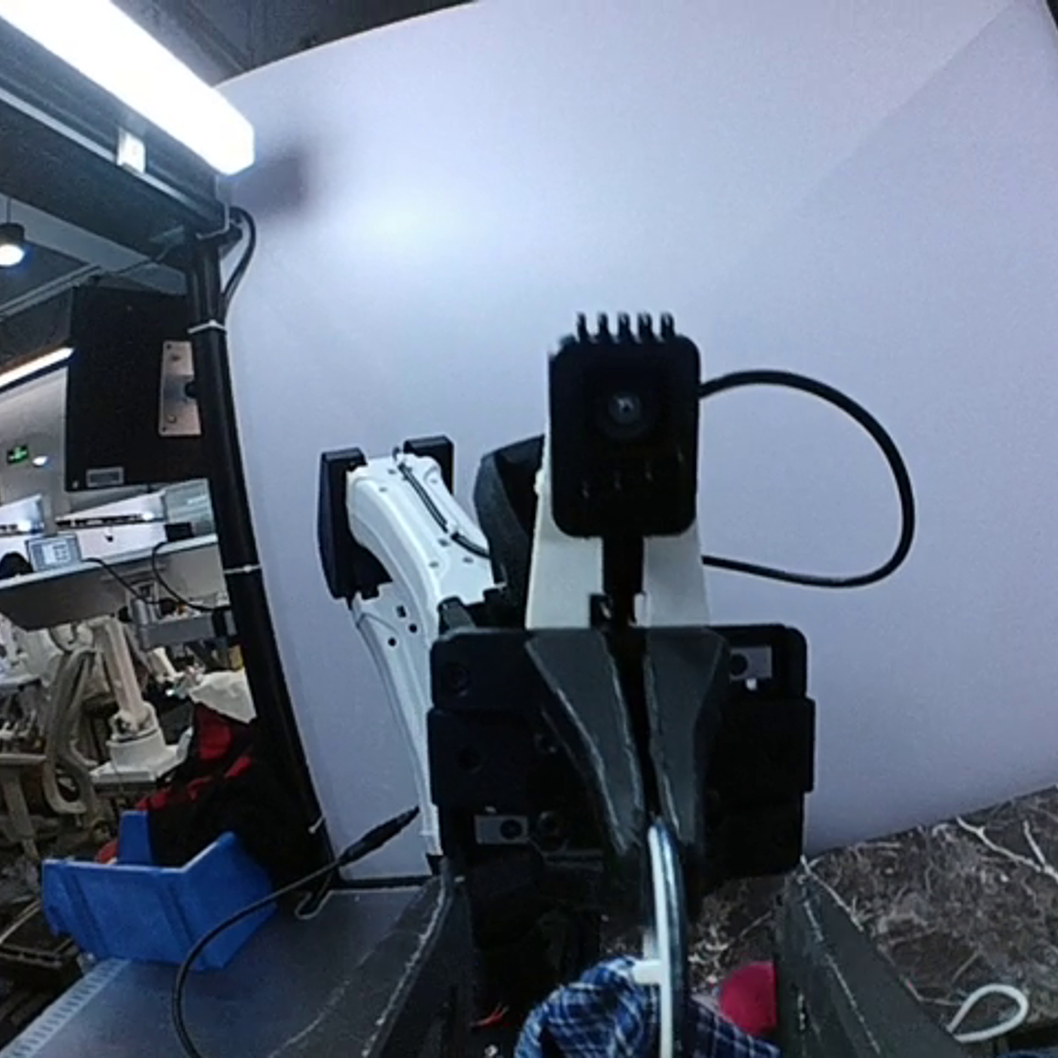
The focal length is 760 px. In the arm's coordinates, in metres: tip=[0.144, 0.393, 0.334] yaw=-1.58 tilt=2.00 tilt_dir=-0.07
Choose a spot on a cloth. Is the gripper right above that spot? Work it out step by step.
Cloth: at (602, 1015)
Where the gripper would land: (637, 974)
Offset right in the image: about -0.007 m
Offset up in the image: about 0.007 m (measured parallel to the ground, though from here the point appears below the landing spot)
Image right, in the arm's axes = (cos(yaw), sin(yaw)) = (cos(-1.58), sin(-1.58)) = (-0.009, -1.000)
Image up, in the arm's axes = (-sin(yaw), cos(yaw)) = (1.000, -0.009)
Move = offset right * image right + offset up * image up = -0.007 * (-0.009, -1.000) + 0.007 * (1.000, -0.009) = (0.007, 0.007) m
Goal = tip + move = (0.144, 0.393) + (0.007, 0.007) = (0.151, 0.400) m
Length of the move = sqrt(0.007^2 + 0.007^2) = 0.010 m
Lined up (within 0.02 m)? 0.010 < 0.02, so yes
